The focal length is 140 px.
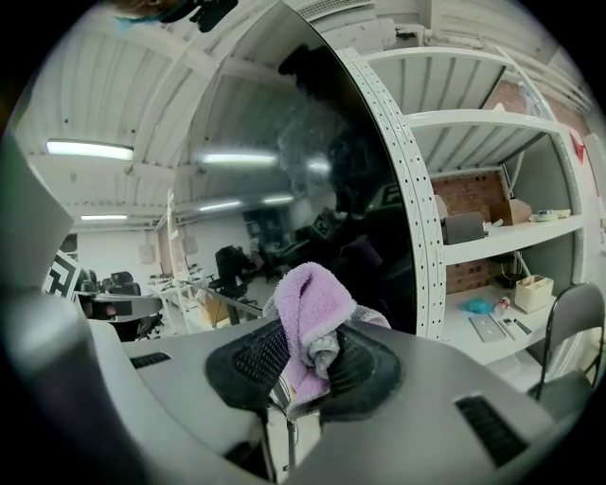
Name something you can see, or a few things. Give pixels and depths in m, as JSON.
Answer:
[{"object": "white perforated shelf post", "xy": [417, 208], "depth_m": 0.343}]

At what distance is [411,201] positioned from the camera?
0.348m

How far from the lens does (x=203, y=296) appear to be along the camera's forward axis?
957 mm

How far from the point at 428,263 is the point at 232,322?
2.978 feet

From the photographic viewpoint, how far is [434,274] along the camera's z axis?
0.330 m

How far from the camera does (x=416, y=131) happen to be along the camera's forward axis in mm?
336

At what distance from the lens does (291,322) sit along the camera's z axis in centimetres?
8.7

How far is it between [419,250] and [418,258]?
0.074ft

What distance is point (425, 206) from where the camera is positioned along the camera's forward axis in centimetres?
33.2

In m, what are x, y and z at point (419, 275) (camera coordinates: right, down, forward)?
(0.331, 0.094, 0.348)

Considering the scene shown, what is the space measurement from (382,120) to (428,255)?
17.66 inches

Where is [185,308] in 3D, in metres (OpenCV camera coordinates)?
(-1.409, 0.760, 1.280)

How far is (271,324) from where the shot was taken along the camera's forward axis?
83 millimetres

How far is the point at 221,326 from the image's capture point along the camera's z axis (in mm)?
945
